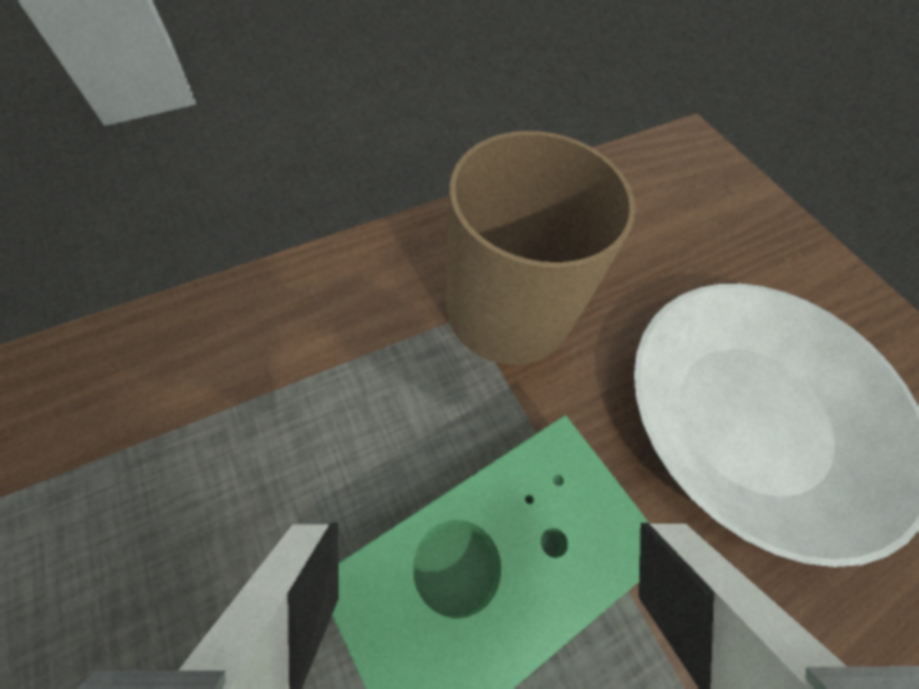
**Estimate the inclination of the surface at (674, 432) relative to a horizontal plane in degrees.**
33 deg

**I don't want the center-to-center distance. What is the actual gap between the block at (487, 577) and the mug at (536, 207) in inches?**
1.6 inches

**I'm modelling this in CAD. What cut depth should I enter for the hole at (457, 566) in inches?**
0.8 inches

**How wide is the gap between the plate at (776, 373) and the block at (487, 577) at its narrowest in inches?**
1.1 inches

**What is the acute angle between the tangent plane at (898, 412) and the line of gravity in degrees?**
53 deg

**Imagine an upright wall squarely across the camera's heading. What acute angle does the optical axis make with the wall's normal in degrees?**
62 deg

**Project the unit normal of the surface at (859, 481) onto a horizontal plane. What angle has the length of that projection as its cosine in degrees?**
58 deg

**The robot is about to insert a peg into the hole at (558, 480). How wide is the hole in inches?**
0.2 inches

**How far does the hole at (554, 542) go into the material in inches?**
0.6 inches

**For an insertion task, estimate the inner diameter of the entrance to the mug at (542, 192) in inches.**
3.0 inches

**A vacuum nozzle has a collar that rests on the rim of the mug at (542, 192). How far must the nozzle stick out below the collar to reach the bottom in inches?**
3.4 inches

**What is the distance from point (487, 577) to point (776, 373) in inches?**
8.1 inches

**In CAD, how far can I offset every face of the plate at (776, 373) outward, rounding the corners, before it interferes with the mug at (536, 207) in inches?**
1.4 inches

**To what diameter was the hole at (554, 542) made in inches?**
0.5 inches

